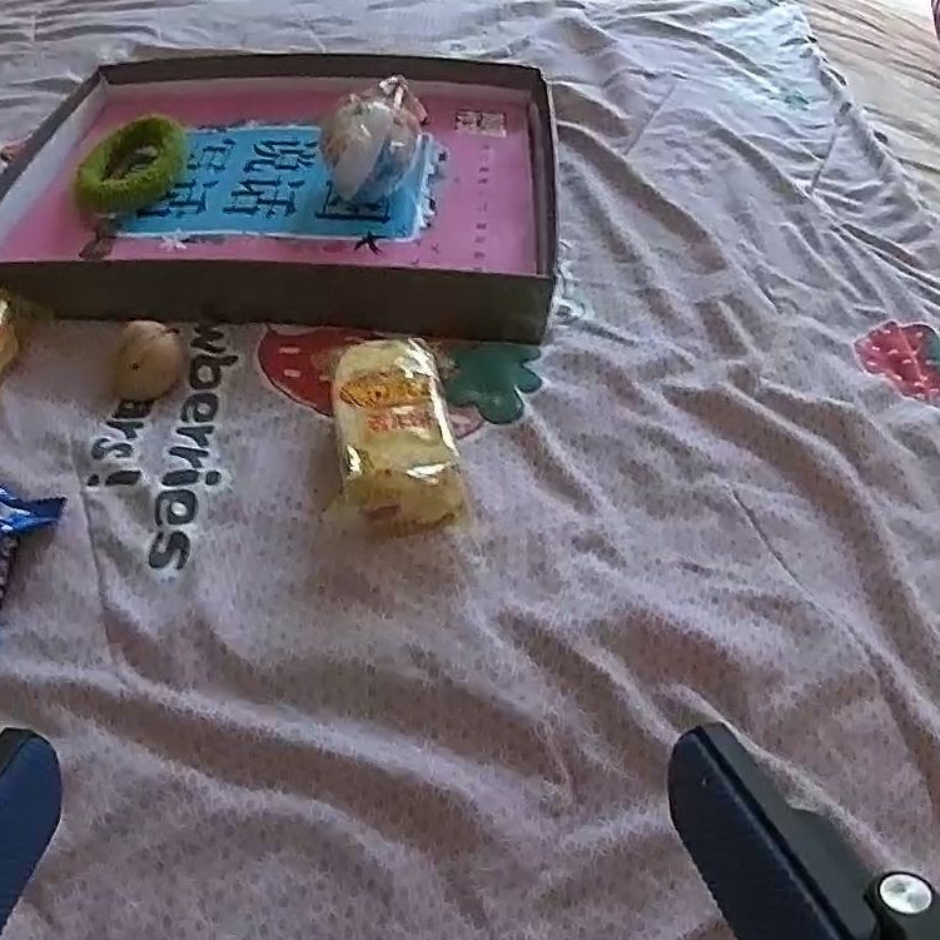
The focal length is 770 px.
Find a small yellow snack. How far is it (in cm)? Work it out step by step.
Position in the image: (401, 457)
Edge pixels: (338, 436), (452, 431)
Size in the image = sqrt((452 - 338)^2 + (436 - 431)^2) = 114 px
Actual size: about 3.7 cm
Depth = focal length * actual size / size in the image = 770 * 3.7 / 114 = 25.0 cm
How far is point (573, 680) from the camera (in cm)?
21.7
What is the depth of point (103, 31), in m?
0.524
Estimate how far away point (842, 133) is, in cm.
43.6
